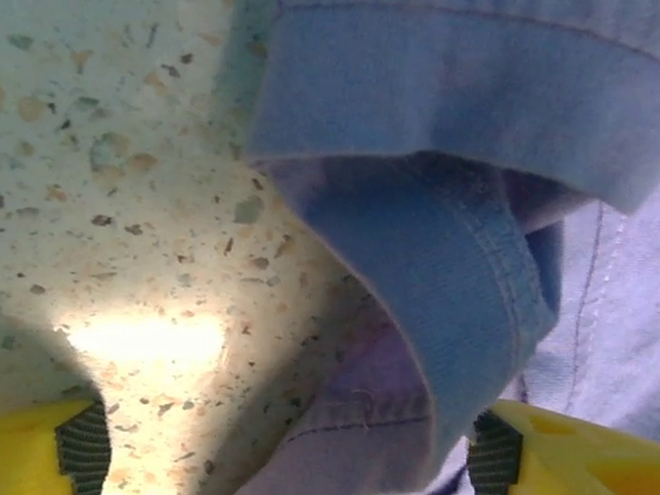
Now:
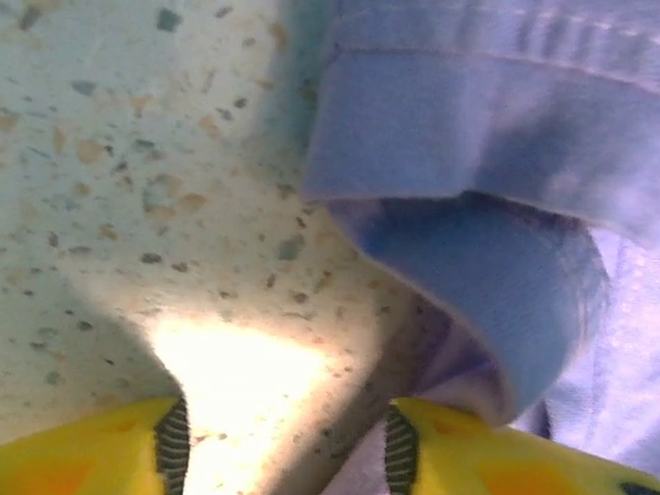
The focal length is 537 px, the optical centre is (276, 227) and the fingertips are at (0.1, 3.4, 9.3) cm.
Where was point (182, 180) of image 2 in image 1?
[130, 139]
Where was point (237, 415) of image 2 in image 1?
[201, 383]
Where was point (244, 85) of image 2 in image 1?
[189, 40]
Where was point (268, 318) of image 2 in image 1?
[229, 283]
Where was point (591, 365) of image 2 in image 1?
[572, 334]
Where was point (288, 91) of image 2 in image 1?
[235, 46]
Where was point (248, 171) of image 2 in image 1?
[198, 130]
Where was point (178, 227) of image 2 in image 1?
[128, 188]
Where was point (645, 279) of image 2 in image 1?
[626, 246]
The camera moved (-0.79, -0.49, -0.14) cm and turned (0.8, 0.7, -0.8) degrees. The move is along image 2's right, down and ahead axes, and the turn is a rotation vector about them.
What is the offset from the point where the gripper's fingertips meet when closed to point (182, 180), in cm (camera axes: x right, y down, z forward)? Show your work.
In image 1: (130, 139)
Lens distortion: small
Corrected for the turn = (130, 139) rotated by (-0.8, -0.7, 0.8) degrees = (124, 144)
Disparity in x = 124 - 182 = -58 px
Pixels from centre = 124 - 276 = -152 px
Depth = (focal length * move right - pixels from centre * move ahead) / disparity = (537 * (-0.79) - (-152) * (-0.14)) / (-58) = (-424.23 - 21.28) / (-58) = -445.51 / (-58) = 7.7 cm
Right of the camera = (x - centre x) * depth / focal length = (182 - 276) * 7.7 / 537 = -1.3 cm
Down from the camera = (y - centre y) * depth / focal length = (180 - 227) * 7.7 / 537 = -0.7 cm
Offset = (right, down, depth) - fingertips = (-1.3, -0.7, 7.7) - (0.1, 3.4, 9.3) = (-1.4, -4.1, -1.6) cm
Would the fingertips close on that exact spot? no
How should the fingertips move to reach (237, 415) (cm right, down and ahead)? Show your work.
In image 1: (201, 383)
Lens distortion: small
Corrected for the turn = (201, 383) rotated by (-0.8, -0.7, 0.8) degrees = (192, 390)
Disparity in x = 192 - 237 = -45 px
Pixels from centre = 192 - 276 = -84 px
Depth = (focal length * move right - pixels from centre * move ahead) / disparity = (537 * (-0.79) - (-84) * (-0.14)) / (-45) = (-424.23 - 11.76) / (-45) = -435.99 / (-45) = 9.7 cm
Right of the camera = (x - centre x) * depth / focal length = (237 - 276) * 9.7 / 537 = -0.7 cm
Down from the camera = (y - centre y) * depth / focal length = (415 - 227) * 9.7 / 537 = 3.4 cm
Offset = (right, down, depth) - fingertips = (-0.7, 3.4, 9.7) - (0.1, 3.4, 9.3) = (-0.8, 0.0, 0.4) cm
Would the fingertips close on that exact spot? yes
